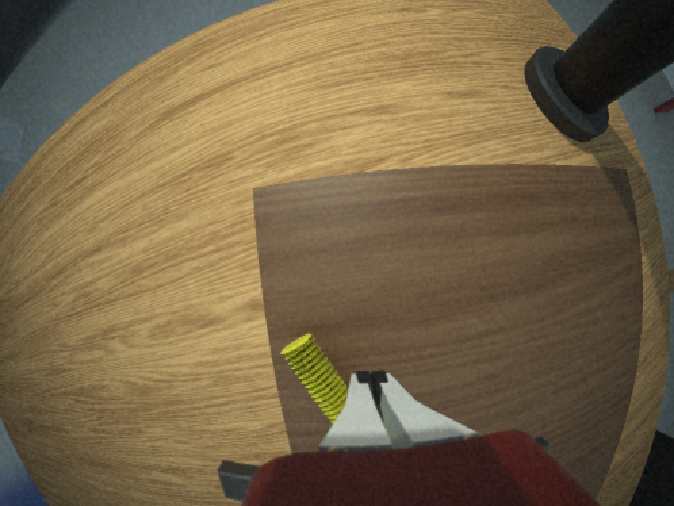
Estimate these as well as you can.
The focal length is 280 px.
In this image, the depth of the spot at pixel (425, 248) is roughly 16 centimeters.
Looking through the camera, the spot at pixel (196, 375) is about 16 centimeters away.
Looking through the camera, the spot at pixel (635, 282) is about 15 centimeters away.
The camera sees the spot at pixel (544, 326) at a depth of 15 centimeters.
